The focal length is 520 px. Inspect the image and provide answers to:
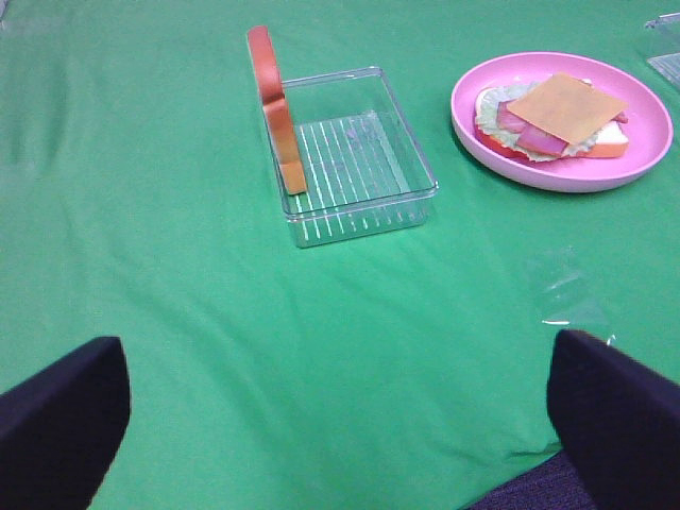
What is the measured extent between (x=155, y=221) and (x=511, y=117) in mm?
358

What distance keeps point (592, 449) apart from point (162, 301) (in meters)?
0.380

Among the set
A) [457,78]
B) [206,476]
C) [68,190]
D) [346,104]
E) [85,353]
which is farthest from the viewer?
[457,78]

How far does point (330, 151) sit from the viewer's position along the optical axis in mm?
543

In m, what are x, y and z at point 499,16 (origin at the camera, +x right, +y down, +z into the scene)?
(0.218, -0.290, 0.711)

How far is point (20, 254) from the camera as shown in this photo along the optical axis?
0.467m

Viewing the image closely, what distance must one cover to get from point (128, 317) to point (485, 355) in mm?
279

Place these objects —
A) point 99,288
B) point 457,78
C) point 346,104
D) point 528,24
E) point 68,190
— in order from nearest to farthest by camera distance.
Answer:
point 99,288
point 68,190
point 346,104
point 457,78
point 528,24

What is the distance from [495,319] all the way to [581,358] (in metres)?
0.316

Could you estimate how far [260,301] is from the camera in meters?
0.427

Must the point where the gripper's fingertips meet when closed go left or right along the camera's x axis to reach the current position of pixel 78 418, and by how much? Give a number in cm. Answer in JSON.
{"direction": "left", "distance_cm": 4.9}

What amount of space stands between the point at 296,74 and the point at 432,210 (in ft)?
0.877

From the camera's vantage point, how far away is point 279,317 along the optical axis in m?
0.417

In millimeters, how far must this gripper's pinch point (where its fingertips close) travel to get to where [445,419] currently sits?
268

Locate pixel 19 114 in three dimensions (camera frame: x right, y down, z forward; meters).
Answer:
(-0.361, -0.133, 0.600)

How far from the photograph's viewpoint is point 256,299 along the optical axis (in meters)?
0.428

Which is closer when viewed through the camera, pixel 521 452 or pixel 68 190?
pixel 521 452

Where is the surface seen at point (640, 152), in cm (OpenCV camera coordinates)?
(29.4, -7.7, 51.5)

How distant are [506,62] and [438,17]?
16.8 centimetres

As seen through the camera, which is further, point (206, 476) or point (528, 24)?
point (528, 24)

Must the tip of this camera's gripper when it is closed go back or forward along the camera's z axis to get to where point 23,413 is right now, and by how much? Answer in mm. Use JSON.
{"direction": "back", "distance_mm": 35}

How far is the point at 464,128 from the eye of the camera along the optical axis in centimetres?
51.6

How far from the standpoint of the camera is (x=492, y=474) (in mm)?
338

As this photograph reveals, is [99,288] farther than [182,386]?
Yes

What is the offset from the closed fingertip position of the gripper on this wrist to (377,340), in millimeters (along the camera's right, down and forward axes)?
(30, 51, 279)

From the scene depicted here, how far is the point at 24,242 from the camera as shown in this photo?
47.5 centimetres

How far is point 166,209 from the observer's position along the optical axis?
1.633 ft
